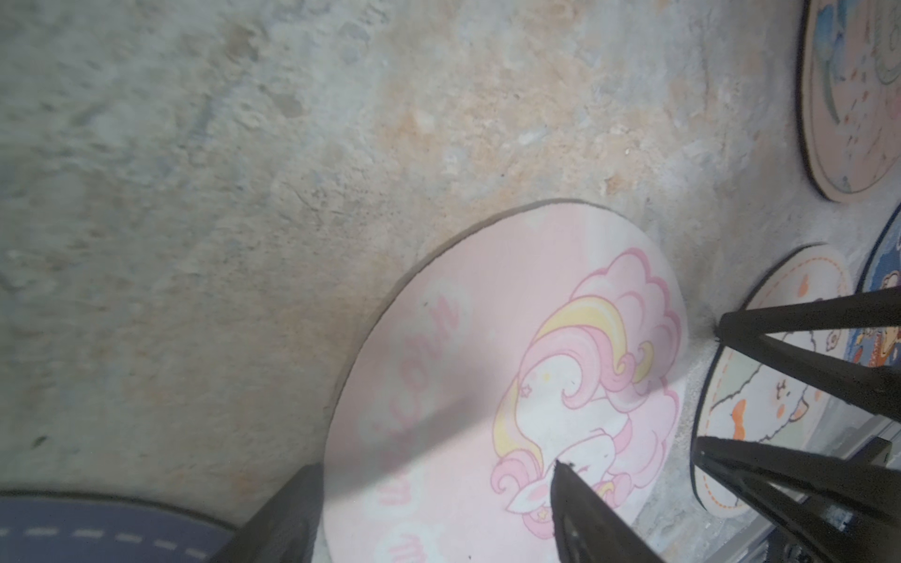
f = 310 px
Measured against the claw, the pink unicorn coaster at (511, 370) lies right.
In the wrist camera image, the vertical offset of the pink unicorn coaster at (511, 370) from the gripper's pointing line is 1.2 centimetres up.
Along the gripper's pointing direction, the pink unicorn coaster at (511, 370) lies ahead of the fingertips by 2.7 centimetres.
